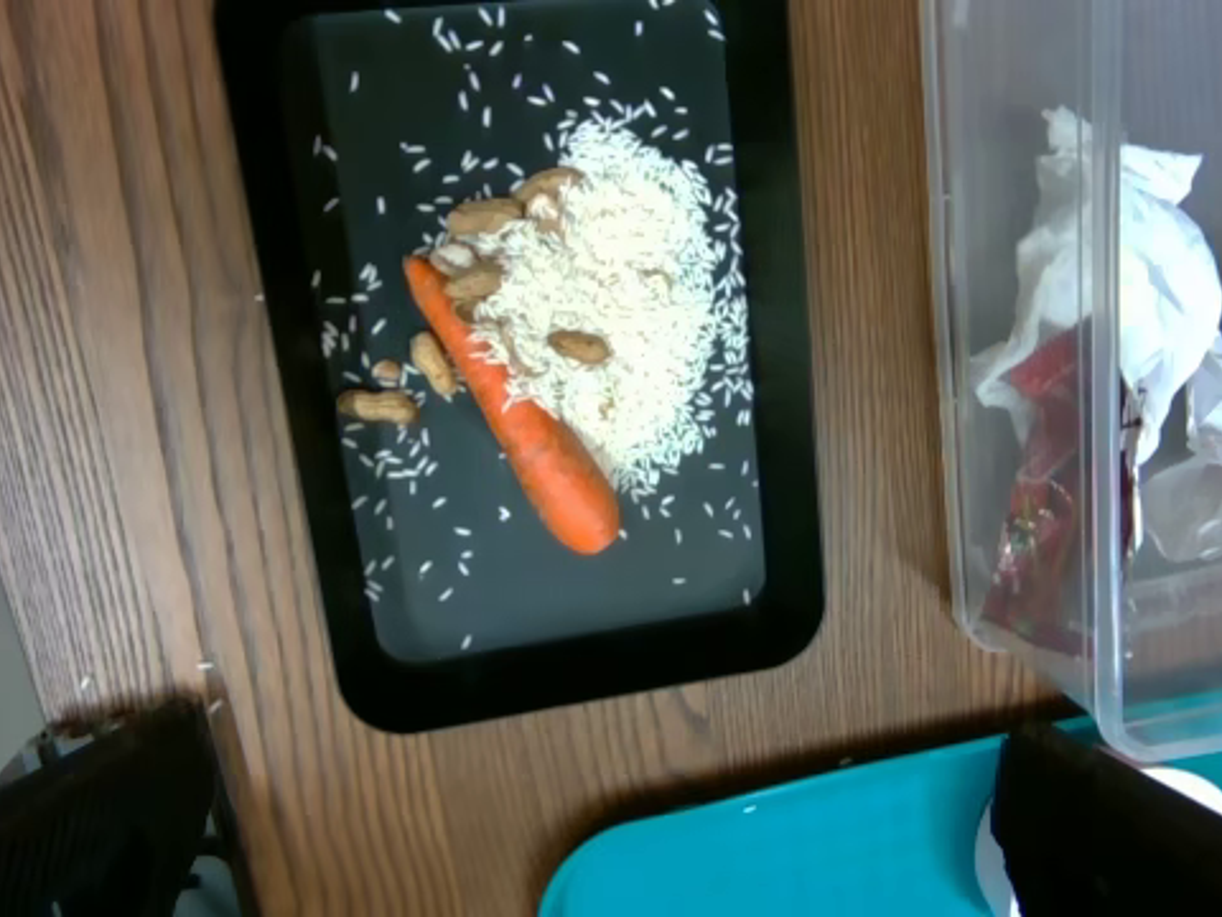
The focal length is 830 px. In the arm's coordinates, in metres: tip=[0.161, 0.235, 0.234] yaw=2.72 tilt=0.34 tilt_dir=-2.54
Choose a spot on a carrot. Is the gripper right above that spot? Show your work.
Carrot: at (515, 436)
Spot straight below the gripper: (495, 448)
Offset right in the image ≈ 0.006 m
Offset up in the image ≈ 0.007 m
Image right, in the arm's axes = (cos(yaw), sin(yaw)) = (cos(2.72), sin(2.72)) = (-0.912, 0.409)
Image up, in the arm's axes = (-sin(yaw), cos(yaw)) = (-0.409, -0.912)
Move = offset right × image right + offset up × image up = 0.006 × (-0.912, 0.409) + 0.007 × (-0.409, -0.912) = (-0.008, -0.004) m
Target = tip + move = (0.161, 0.235) + (-0.008, -0.004) = (0.153, 0.231) m
Distance to move = √((-0.008)² + (-0.004)²) = 0.009 m
Lined up (within 0.02 m)? 0.009 < 0.02, so yes
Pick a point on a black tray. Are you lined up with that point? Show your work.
Black tray: at (780, 510)
Spot straight below the gripper: (495, 448)
Offset right in the image ≈ 0.118 m
Offset up in the image ≈ -0.029 m
Image right, in the arm's axes = (cos(yaw), sin(yaw)) = (cos(2.72), sin(2.72)) = (-0.912, 0.409)
Image up, in the arm's axes = (-sin(yaw), cos(yaw)) = (-0.409, -0.912)
Move = offset right × image right + offset up × image up = 0.118 × (-0.912, 0.409) + (-0.029) × (-0.409, -0.912) = (-0.096, 0.075) m
Target = tip + move = (0.161, 0.235) + (-0.096, 0.075) = (0.065, 0.310) m
Distance to move = √((-0.096)² + 0.075²) = 0.122 m
Lined up (within 0.02 m)? 0.122 ≥ 0.02, so no
